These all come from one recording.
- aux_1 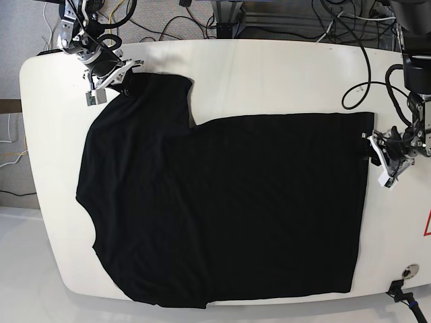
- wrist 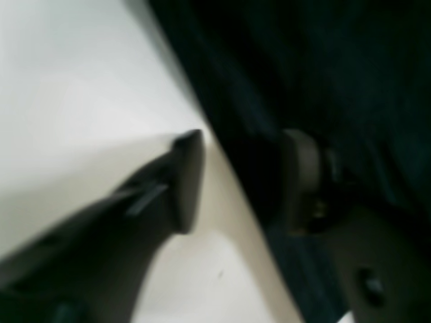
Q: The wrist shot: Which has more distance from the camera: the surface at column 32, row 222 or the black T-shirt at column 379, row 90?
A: surface at column 32, row 222
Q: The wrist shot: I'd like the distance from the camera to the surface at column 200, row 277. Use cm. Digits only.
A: 13
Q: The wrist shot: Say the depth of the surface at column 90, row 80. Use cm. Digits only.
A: 12
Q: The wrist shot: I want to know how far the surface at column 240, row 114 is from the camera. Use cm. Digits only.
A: 11
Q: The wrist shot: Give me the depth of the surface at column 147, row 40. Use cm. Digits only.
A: 12
